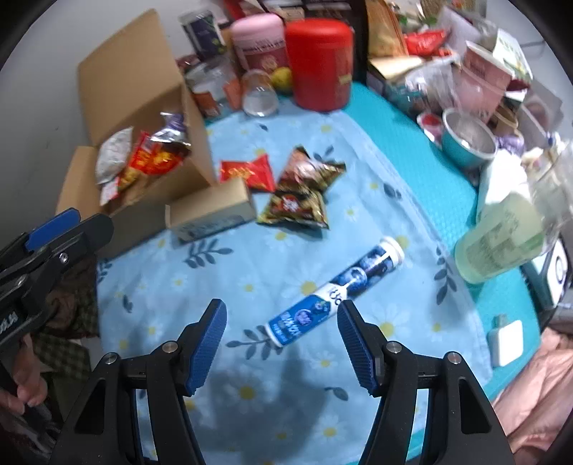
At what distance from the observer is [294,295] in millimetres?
216

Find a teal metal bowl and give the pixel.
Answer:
[469, 143]

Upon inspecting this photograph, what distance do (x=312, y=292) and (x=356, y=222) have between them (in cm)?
9.3

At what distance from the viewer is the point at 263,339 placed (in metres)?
0.205

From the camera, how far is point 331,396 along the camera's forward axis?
171mm

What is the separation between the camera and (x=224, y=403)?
7.15 inches

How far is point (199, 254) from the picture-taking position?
0.255m

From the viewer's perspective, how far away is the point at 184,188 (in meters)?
0.230

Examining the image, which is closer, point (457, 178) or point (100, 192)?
point (457, 178)

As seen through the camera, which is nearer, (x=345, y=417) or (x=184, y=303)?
(x=345, y=417)

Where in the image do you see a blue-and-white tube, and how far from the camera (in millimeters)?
(337, 293), 185 millimeters

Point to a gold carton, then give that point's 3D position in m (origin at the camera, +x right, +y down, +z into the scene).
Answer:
[211,215], at (-0.075, -0.030, 0.224)

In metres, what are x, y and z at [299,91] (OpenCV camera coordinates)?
(0.028, -0.244, 0.293)

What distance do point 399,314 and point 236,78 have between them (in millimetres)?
423

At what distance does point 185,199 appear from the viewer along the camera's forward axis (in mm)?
234

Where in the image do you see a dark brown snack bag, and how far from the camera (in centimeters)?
(301, 190), 21.3 centimeters

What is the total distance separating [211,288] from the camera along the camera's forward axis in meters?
0.236

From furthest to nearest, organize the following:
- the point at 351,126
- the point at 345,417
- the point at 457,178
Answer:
the point at 351,126, the point at 457,178, the point at 345,417

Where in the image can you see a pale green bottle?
(501, 236)

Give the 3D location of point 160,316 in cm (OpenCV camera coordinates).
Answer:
(-15.1, 9.0, 23.3)

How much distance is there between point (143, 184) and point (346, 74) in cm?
37.5

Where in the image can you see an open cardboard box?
[195, 118]

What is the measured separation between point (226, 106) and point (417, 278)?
38.6cm
